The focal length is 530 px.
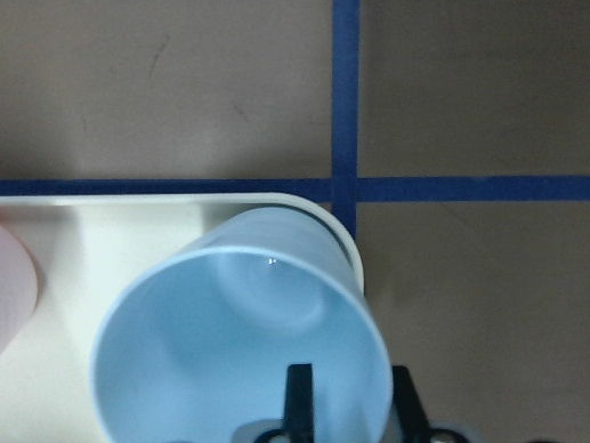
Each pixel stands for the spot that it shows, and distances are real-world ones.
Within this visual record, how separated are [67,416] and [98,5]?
181 millimetres

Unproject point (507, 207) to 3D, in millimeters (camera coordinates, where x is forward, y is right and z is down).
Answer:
(216, 88, -6)

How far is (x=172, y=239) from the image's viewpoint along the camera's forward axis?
22.4 centimetres

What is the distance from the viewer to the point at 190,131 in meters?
0.215

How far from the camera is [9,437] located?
9.97 inches

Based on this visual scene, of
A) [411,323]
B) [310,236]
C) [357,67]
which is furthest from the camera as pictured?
[411,323]

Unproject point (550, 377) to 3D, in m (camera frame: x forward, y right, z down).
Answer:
(0.234, 0.114, 0.070)

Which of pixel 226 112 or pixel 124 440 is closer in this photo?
pixel 124 440

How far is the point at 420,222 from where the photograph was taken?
0.219 m

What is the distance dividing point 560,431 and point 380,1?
0.675 ft

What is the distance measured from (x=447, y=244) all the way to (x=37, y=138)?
0.176m

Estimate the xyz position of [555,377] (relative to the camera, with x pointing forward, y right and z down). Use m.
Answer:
(0.234, 0.116, 0.070)

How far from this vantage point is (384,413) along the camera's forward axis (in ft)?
0.481

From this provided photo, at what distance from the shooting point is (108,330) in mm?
152

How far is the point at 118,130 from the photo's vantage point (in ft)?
0.709

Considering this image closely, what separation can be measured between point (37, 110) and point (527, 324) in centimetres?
22.5

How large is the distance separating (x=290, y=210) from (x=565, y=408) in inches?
6.14

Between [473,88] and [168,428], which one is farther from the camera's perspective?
[473,88]

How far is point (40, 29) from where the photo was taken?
0.208 m

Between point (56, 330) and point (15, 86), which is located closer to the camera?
point (15, 86)

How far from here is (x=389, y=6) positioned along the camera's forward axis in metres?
0.199

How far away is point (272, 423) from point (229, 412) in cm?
6.0

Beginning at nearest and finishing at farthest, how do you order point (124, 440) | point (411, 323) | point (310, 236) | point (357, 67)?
1. point (124, 440)
2. point (310, 236)
3. point (357, 67)
4. point (411, 323)
